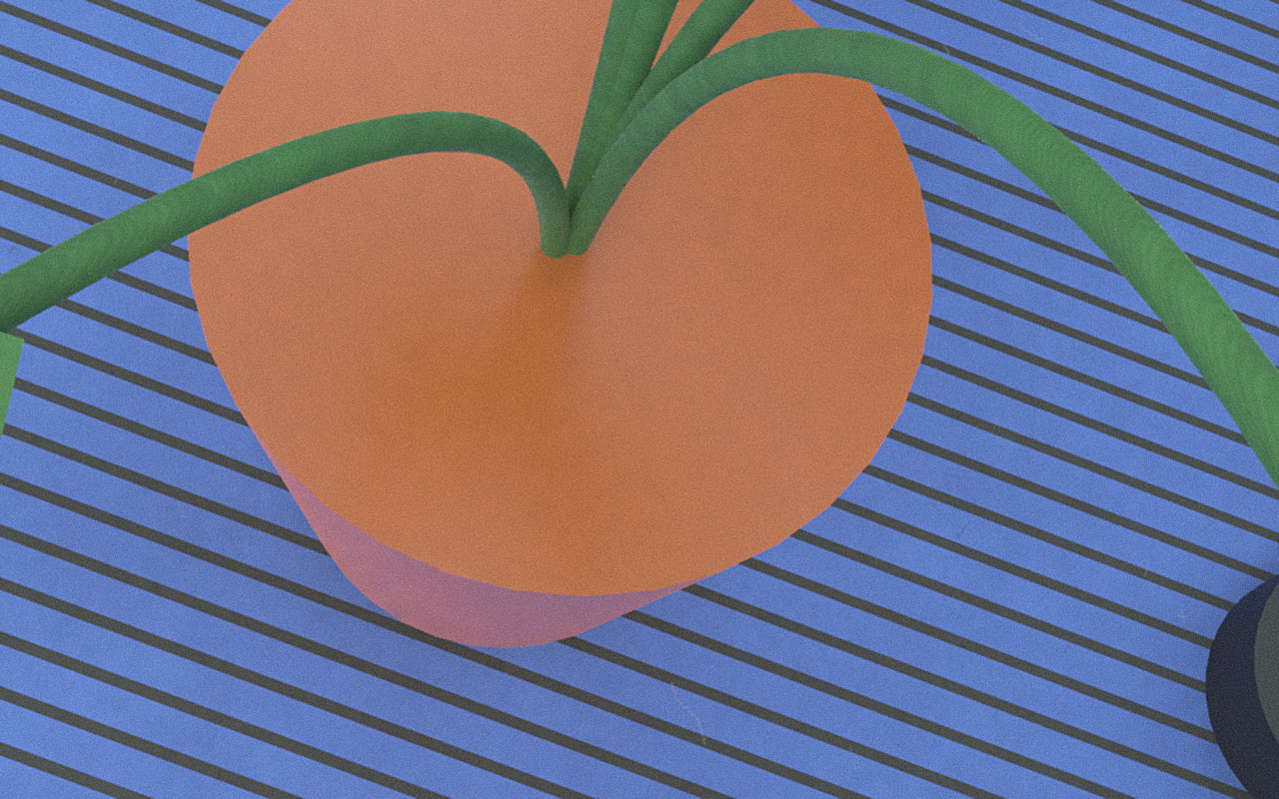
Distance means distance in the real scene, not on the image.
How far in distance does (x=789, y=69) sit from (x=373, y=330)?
3.64 inches

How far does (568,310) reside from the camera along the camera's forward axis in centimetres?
25.8

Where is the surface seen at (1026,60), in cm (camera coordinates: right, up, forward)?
(7.6, 6.7, 39.1)

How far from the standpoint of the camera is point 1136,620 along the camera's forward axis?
35.3 centimetres

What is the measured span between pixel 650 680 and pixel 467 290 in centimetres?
10.2

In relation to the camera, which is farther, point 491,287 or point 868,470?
point 868,470

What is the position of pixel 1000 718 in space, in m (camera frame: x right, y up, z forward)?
(0.062, -0.055, 0.342)

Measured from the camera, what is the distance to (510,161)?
8.36 inches

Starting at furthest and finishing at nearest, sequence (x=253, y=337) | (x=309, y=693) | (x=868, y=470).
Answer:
(x=868, y=470)
(x=309, y=693)
(x=253, y=337)

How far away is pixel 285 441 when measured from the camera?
24.5 centimetres

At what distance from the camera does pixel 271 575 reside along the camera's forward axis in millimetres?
329

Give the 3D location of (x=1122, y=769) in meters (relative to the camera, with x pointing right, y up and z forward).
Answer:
(0.083, -0.064, 0.342)

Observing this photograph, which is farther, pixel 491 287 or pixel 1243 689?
pixel 1243 689

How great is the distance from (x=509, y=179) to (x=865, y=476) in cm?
11.6

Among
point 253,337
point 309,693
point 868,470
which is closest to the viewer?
point 253,337

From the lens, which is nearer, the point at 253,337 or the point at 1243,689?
the point at 253,337

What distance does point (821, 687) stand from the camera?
338mm

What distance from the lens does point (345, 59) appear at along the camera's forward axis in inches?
10.43

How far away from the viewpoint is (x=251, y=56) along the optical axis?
263 millimetres

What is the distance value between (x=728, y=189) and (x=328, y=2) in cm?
5.9

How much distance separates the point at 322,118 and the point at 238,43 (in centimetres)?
11.0

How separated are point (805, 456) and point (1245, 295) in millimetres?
158

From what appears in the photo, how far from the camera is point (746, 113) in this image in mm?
272
